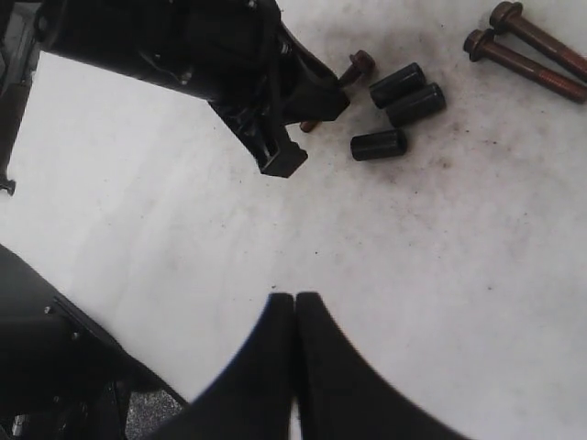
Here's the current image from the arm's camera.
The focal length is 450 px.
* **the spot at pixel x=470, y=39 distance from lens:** 27 cm
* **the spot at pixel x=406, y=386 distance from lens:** 28 cm
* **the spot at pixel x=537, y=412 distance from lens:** 23 cm
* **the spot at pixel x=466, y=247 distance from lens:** 27 cm
